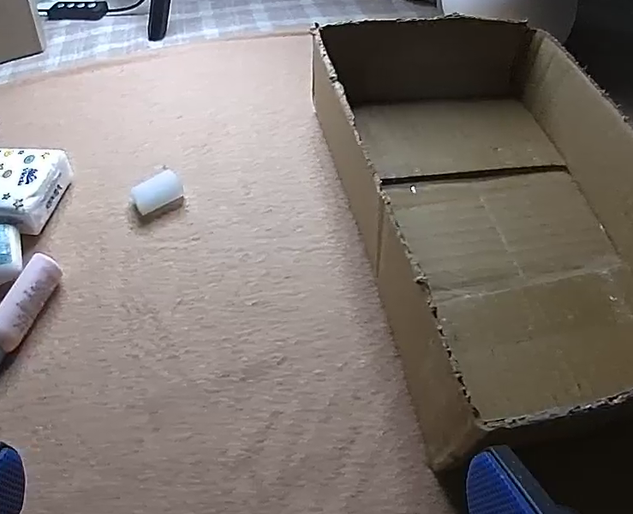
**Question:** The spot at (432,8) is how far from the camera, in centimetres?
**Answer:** It's 47.3 centimetres away.

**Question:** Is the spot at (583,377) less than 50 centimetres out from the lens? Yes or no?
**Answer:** Yes

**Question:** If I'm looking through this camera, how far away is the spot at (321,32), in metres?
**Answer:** It's about 0.310 metres away.

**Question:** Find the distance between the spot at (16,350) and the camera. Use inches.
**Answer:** Roughly 9.5 inches from the viewpoint.

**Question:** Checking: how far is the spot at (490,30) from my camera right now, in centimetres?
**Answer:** Maybe 33.2 centimetres.

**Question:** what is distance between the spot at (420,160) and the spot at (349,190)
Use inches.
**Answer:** They're about 2.4 inches apart.

